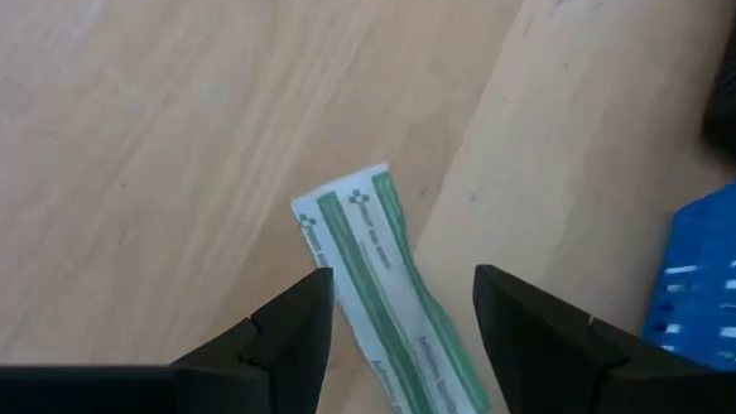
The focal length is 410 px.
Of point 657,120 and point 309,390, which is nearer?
point 309,390

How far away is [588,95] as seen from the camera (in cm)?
15.8

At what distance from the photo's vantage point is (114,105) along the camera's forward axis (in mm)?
125

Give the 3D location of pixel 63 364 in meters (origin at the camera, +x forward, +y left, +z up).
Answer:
(0.109, 0.083, -0.043)

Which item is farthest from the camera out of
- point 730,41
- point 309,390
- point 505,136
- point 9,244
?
point 730,41

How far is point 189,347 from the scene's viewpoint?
0.379 feet

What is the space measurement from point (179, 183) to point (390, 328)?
7.9cm

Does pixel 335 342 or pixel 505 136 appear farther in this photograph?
pixel 505 136

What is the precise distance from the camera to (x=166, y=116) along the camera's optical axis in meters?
0.127

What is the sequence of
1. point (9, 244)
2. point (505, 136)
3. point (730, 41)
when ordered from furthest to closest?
point (730, 41)
point (505, 136)
point (9, 244)

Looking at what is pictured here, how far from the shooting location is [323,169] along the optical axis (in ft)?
0.437

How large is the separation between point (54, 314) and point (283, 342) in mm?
88

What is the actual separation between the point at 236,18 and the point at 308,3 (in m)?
0.026

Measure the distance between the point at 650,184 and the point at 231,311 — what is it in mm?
158

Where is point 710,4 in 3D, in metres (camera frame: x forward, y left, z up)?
(0.179, -0.149, 0.088)

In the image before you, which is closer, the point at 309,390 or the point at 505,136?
the point at 309,390

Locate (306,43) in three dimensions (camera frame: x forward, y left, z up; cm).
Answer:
(14.1, 2.1, 5.6)

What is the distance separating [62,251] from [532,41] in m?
0.175

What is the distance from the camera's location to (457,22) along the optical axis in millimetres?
154

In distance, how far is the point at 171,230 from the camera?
121 mm

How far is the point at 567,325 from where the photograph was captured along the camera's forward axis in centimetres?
7.0

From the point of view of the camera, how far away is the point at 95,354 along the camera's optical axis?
0.364 feet

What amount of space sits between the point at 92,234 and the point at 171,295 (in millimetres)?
29
